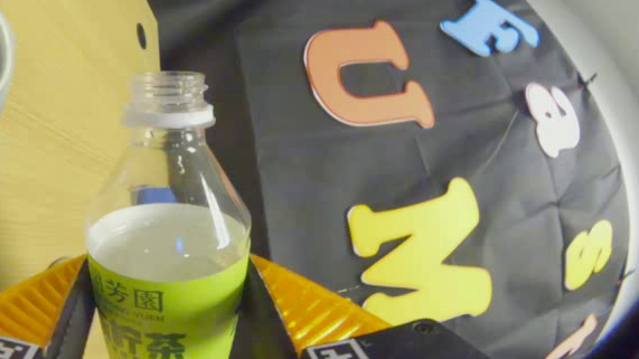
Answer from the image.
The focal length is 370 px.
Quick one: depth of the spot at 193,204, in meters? 0.107 m
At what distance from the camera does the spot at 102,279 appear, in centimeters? 10.1 cm
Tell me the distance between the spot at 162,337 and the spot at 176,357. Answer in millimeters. 14 mm
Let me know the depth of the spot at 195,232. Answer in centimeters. 10.6 cm
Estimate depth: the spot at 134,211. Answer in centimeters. 10.0 cm
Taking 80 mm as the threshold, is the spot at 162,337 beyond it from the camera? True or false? true
